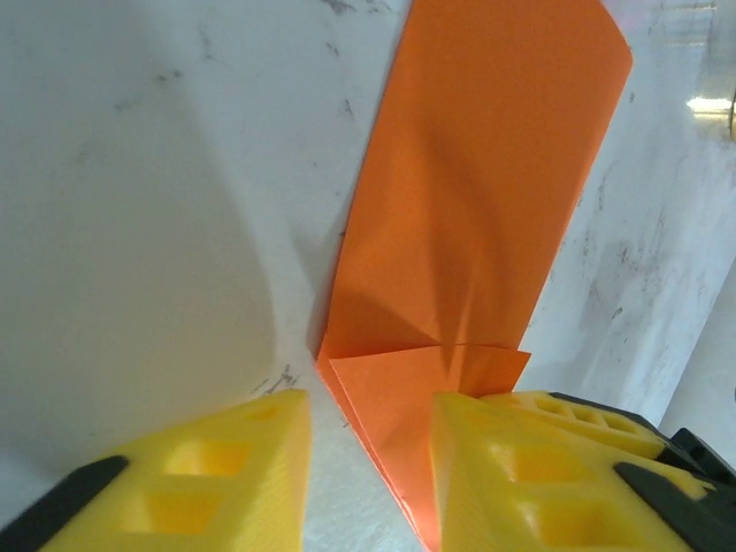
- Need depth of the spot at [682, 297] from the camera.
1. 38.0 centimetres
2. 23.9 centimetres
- 1.
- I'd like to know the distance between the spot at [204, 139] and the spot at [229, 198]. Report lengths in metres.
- 0.010 metres
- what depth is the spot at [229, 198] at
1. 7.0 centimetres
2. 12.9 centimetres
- 1.
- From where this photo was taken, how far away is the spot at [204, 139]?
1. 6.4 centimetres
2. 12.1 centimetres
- 1.
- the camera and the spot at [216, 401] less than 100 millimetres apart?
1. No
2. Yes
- 2.
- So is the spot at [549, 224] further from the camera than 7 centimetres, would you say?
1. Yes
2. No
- 1.
